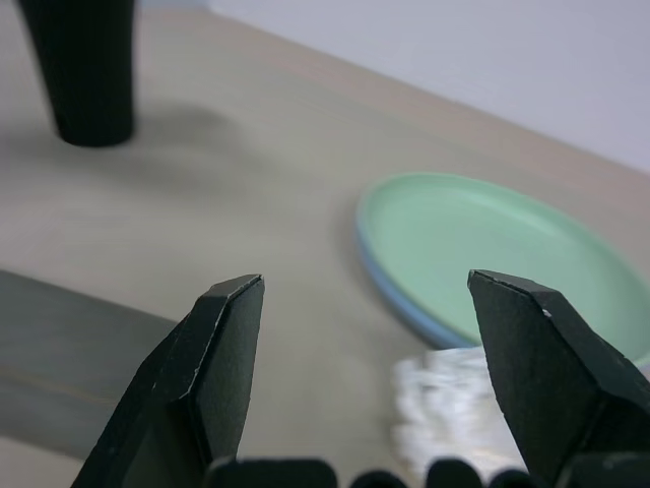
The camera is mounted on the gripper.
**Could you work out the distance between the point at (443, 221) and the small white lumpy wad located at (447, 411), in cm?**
Around 19 cm, point to point.

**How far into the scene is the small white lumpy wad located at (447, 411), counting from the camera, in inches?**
About 6 in.

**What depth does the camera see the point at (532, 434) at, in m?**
Estimated at 0.07 m.

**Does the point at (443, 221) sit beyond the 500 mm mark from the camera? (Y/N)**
N.

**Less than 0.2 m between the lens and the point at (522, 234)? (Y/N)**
N.

